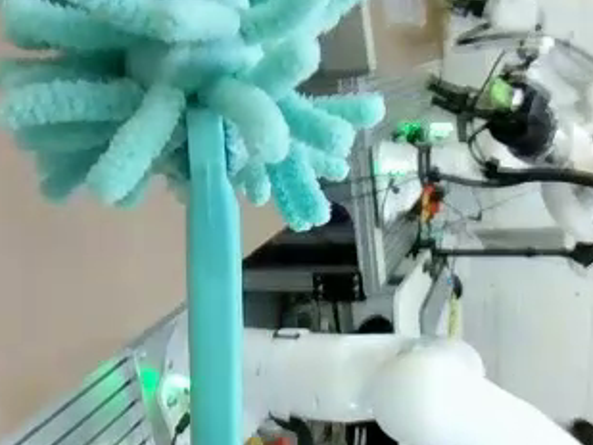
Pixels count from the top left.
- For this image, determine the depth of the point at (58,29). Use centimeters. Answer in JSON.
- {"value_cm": 12.3}
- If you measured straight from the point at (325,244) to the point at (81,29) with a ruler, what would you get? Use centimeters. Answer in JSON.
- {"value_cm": 218.4}
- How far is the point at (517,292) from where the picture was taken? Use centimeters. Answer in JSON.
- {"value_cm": 342.2}
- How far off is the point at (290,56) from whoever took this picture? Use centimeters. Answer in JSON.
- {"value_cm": 13.1}
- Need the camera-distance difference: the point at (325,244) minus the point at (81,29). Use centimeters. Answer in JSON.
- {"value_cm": 217.7}
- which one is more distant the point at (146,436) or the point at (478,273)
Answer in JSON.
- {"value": "point at (478,273)"}
